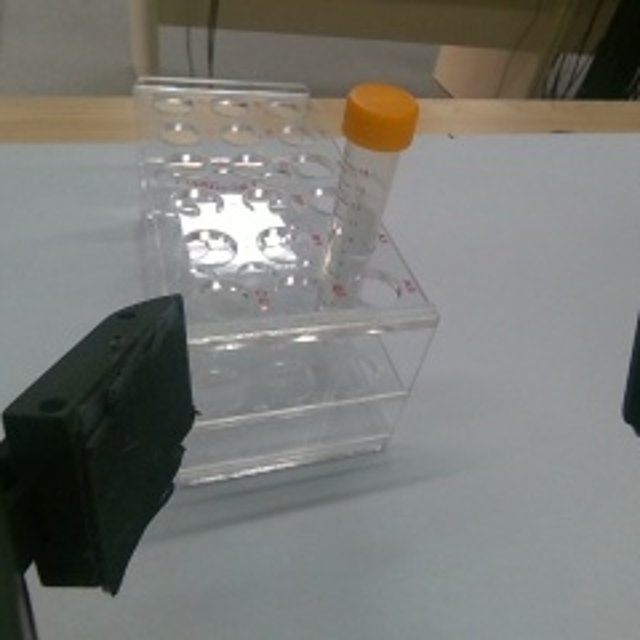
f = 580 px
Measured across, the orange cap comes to 2cm.
